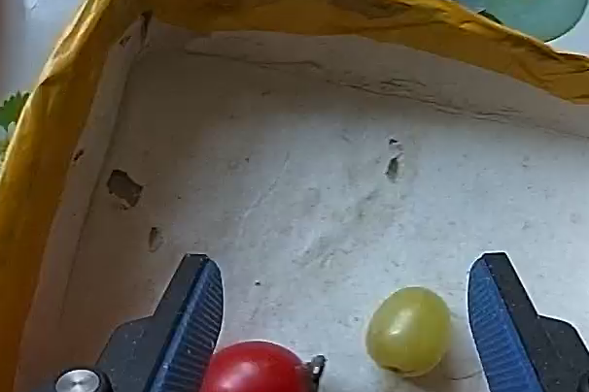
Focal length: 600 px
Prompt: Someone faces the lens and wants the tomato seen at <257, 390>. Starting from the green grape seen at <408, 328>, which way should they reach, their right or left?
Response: right

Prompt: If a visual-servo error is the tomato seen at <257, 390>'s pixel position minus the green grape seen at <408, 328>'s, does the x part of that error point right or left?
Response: left

